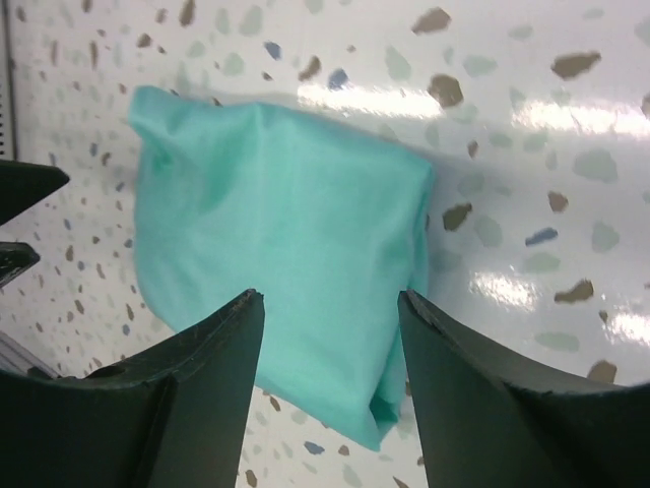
**Ignoring left-right and up-down, how far ahead of the fingers along the gripper's axis is the mint fabric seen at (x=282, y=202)?**
10.4 centimeters.

**Need to know: does aligning with the mint fabric require a leftward move of the jaws? Yes or no?**
Yes.

